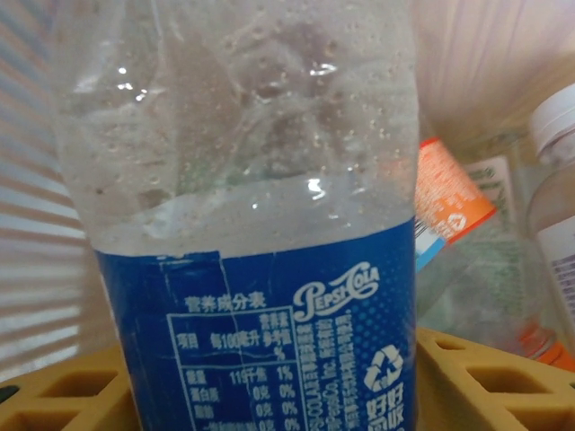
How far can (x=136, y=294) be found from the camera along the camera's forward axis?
0.05 metres

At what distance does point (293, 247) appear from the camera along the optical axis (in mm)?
52

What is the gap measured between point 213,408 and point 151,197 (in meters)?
0.04

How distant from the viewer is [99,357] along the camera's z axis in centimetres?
7.6

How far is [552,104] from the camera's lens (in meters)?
0.13

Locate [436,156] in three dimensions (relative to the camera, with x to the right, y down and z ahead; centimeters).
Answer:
(6.5, -2.5, 14.9)

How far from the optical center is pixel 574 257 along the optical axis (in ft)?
0.42

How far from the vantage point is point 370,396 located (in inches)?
2.31

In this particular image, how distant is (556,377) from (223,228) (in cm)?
6.6

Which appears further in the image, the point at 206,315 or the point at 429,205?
the point at 429,205

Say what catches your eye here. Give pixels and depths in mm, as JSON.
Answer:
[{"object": "blue-labelled bottle", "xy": [260, 323], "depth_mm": 53}]

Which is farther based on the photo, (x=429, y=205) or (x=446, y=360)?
(x=429, y=205)

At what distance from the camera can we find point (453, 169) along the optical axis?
149 millimetres

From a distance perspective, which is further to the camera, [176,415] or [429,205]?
[429,205]

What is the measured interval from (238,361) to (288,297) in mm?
12

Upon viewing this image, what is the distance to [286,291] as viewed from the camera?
0.172 ft

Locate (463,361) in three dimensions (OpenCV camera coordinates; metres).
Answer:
(0.037, 0.030, 0.071)
